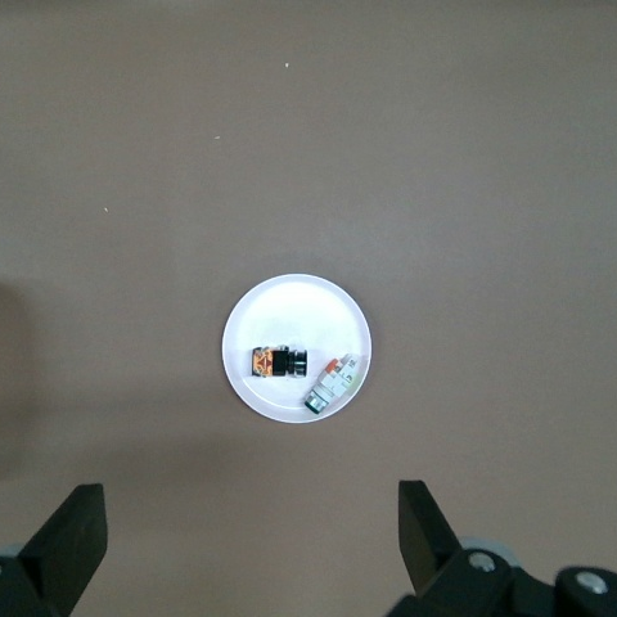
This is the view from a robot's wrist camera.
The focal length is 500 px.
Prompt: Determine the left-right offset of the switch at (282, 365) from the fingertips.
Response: 1.2 centimeters right, more or less.

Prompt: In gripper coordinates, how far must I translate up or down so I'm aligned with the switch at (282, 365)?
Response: Move the gripper 5.8 centimeters down.

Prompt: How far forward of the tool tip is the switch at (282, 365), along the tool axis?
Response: 43.6 centimeters forward.

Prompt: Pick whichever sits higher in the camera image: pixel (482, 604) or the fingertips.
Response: In the camera image, the fingertips appear higher than pixel (482, 604).

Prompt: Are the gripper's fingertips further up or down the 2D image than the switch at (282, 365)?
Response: The gripper's fingertips are further down in the 2D image.

